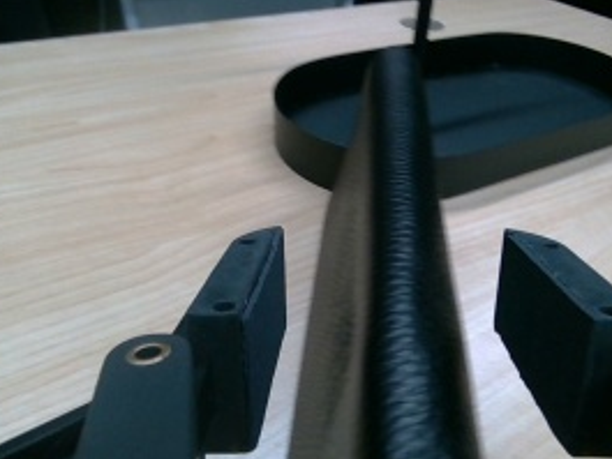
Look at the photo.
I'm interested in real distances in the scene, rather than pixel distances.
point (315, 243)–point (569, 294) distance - 7.2 in.
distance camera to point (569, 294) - 2.9 in.
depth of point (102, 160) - 12.2 in.
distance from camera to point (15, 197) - 11.0 in.
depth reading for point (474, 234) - 10.3 in.
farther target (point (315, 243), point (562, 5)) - Point (562, 5).
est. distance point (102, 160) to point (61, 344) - 5.5 in.
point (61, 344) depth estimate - 8.0 in.
